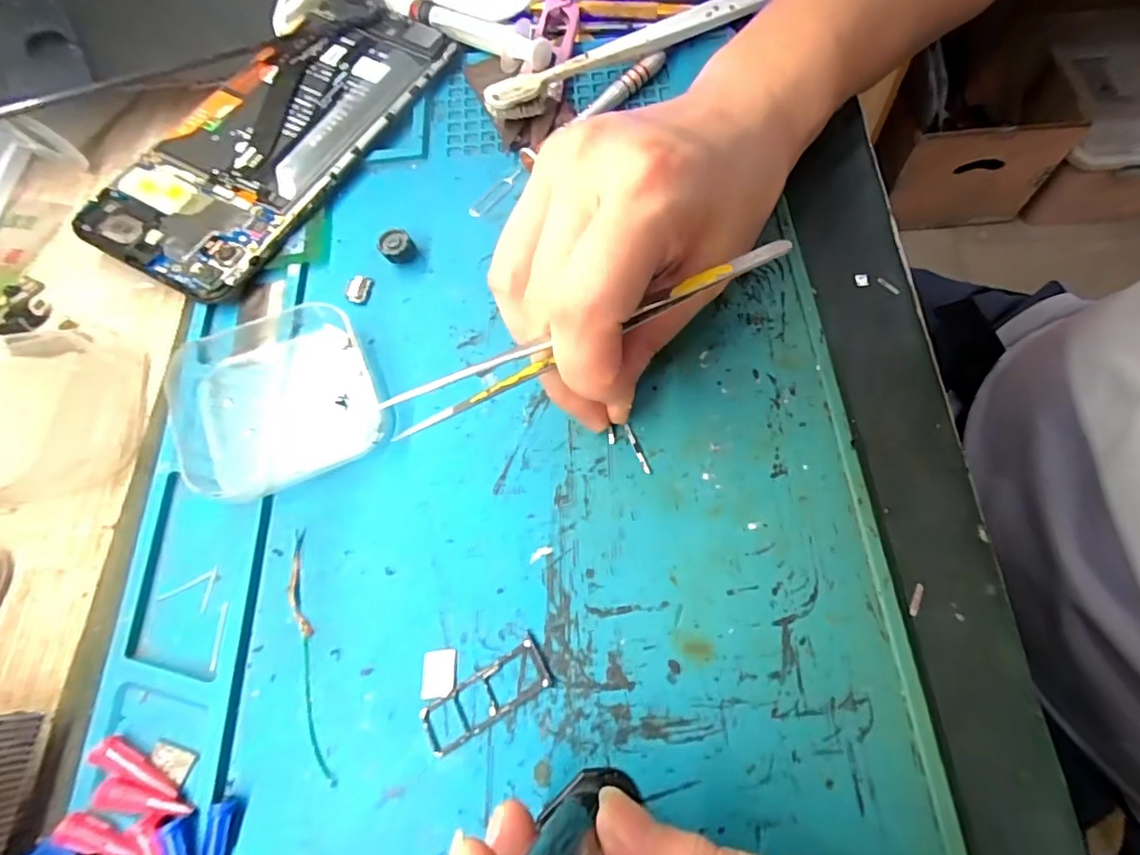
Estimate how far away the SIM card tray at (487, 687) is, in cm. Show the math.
Edge pixels: (427, 737), (545, 657)
Real size ≈ 4.4 cm
Size in the image = sqrt((545 - 427)^2 + (737 - 657)^2) = 143 px
Focal length ≈ 570 px
Distance from the camera = focal length * real size / size in the image = 570 * 4.4 / 143 = 17.5 cm
